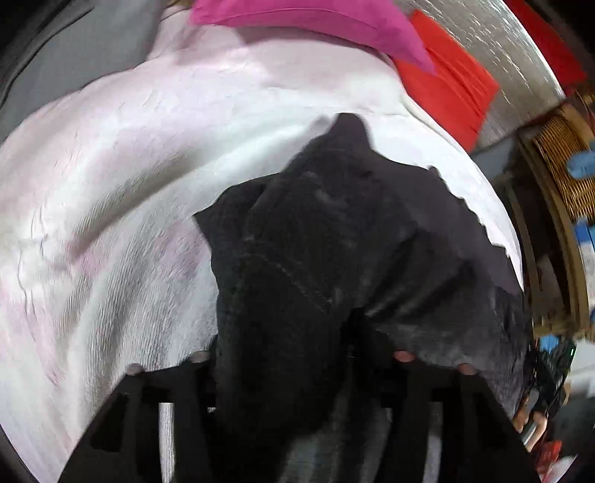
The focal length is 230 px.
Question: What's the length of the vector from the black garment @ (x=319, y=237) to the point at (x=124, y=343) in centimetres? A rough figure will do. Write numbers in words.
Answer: Thirteen centimetres.

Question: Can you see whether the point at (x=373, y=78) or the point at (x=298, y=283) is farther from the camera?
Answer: The point at (x=373, y=78).

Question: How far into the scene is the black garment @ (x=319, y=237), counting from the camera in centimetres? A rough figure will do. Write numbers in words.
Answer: Twelve centimetres.

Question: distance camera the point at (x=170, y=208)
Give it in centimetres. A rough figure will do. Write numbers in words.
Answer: Thirteen centimetres.

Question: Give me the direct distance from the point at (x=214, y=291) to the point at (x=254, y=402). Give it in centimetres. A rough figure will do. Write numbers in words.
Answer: Seven centimetres.

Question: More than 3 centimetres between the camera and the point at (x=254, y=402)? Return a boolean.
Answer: True

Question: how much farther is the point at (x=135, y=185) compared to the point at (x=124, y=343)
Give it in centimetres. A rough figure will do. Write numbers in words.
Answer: Three centimetres.

